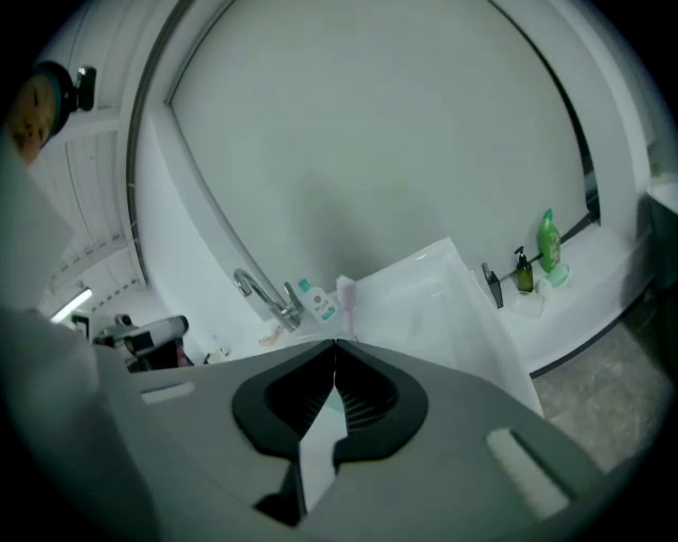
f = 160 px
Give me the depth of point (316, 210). 0.555 metres.
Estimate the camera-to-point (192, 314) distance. 1.200 metres.
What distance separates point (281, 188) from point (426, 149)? 0.512 metres.
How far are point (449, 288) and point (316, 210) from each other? 0.477 metres.
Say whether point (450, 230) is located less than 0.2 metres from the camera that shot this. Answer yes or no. No.
